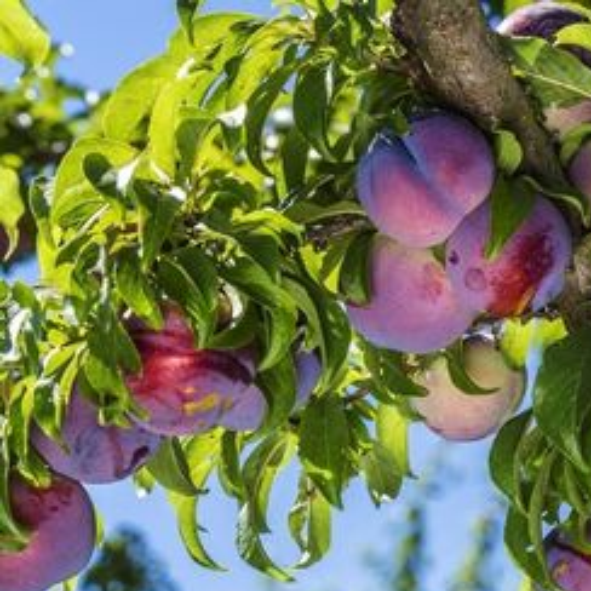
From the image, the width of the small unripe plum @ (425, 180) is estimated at 50 mm.
